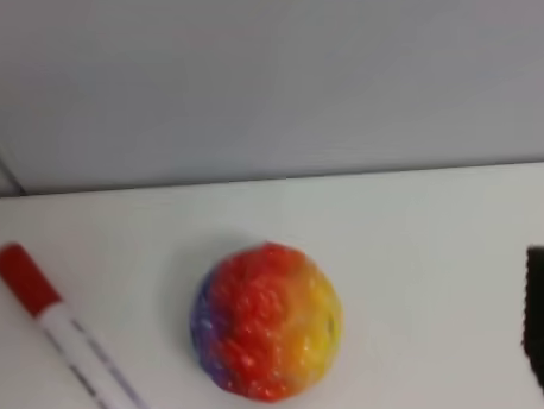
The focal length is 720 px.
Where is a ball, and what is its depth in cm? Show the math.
Location: (259, 360)
Endpoints: (241, 253), (291, 395)
Apparent size = sqrt((291 - 241)**2 + (395 - 253)**2) = 151 px
True size ~ 7.4 cm
Distance from the camera = focal length * true size / apparent size = 720 * 7.4 / 151 = 35.3 cm
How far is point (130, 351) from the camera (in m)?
0.374
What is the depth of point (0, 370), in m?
0.362
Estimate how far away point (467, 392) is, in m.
0.386
